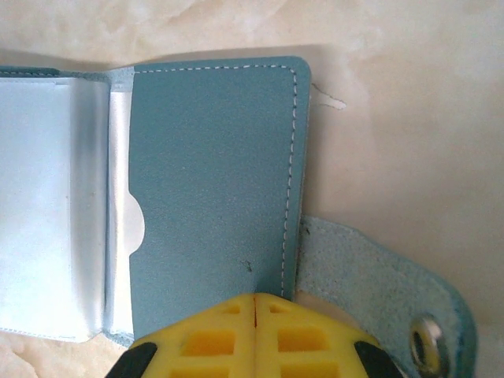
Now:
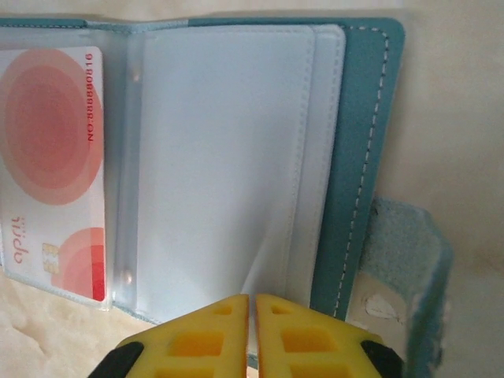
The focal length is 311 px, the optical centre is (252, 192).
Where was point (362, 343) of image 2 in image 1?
on the gripper
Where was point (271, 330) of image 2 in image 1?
on the gripper
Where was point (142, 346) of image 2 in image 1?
on the gripper
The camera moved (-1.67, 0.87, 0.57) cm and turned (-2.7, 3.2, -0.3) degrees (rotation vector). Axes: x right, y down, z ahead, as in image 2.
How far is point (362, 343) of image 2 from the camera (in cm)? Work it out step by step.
Match in image 1: it moves with the camera, so can't triangulate
Estimated depth ≈ 6.3 cm
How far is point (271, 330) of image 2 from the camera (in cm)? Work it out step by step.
Match in image 1: it moves with the camera, so can't triangulate
Estimated depth ≈ 6.8 cm
